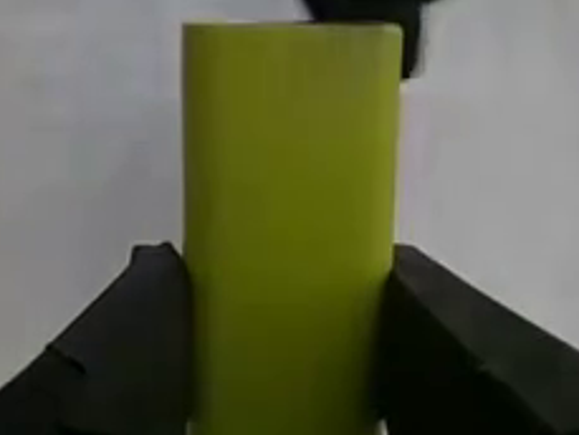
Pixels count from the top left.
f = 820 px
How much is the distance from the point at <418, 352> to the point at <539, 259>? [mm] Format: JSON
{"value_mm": 206}
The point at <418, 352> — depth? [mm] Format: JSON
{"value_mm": 86}
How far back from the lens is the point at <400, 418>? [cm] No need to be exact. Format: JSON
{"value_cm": 9}
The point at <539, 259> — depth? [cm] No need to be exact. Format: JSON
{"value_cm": 28}
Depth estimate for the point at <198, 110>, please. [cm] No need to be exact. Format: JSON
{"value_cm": 9}
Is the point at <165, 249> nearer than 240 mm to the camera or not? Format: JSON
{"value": true}
